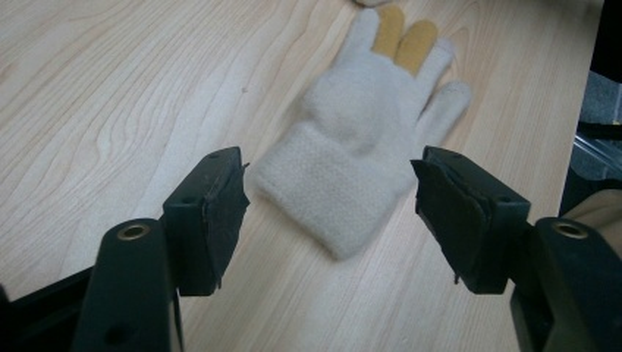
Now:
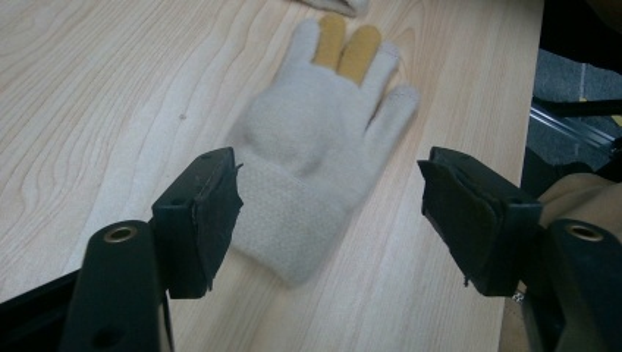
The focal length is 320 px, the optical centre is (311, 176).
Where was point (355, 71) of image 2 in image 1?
[412, 62]
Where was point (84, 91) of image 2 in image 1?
[156, 56]
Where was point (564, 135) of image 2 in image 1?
[592, 157]
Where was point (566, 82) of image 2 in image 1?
[601, 104]
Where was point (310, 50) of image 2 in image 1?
[370, 38]
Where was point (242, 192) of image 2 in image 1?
[300, 166]
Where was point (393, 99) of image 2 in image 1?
[446, 93]
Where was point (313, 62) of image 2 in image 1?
[372, 50]
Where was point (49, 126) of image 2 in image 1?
[123, 86]
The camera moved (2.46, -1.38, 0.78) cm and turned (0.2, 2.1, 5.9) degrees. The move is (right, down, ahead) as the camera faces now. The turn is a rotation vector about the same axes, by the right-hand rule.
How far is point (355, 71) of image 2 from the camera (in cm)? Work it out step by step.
In image 1: (412, 62)
Lens distortion: small
With the camera's turn undone = (412, 62) rotated by (-0.2, -2.1, -5.9) degrees = (387, 55)
Disparity in x = 387 - 355 = 32 px
Pixels from centre = 387 - 311 = 76 px
Depth = (focal length * move right - pixels from centre * move ahead) / disparity = (320 * 2.46 - 76 * 0.78) / 32 = (787.2 - 59.28) / 32 = 727.92 / 32 = 22.7 cm
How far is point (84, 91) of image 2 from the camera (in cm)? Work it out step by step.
In image 1: (156, 56)
Lens distortion: small
With the camera's turn undone = (156, 56) rotated by (-0.2, -2.1, -5.9) degrees = (130, 72)
Disparity in x = 130 - 84 = 46 px
Pixels from centre = 130 - 311 = -181 px
Depth = (focal length * move right - pixels from centre * move ahead) / disparity = (320 * 2.46 - (-181) * 0.78) / 46 = (787.2 - (-141.18)) / 46 = 928.38 / 46 = 20.2 cm
